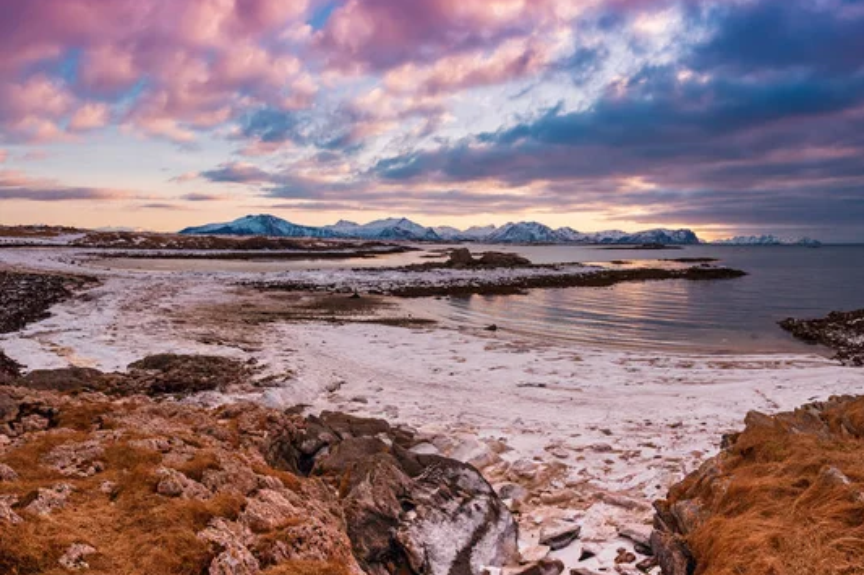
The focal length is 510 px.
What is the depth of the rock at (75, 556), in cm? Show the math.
Edge pixels: (62, 553), (95, 553)
True size ≈ 26.8 cm
Apparent size = 95 − 62 = 33 px
Depth = focal length × true size ÷ apparent size = 510 × 26.8 ÷ 33 = 414.2 cm
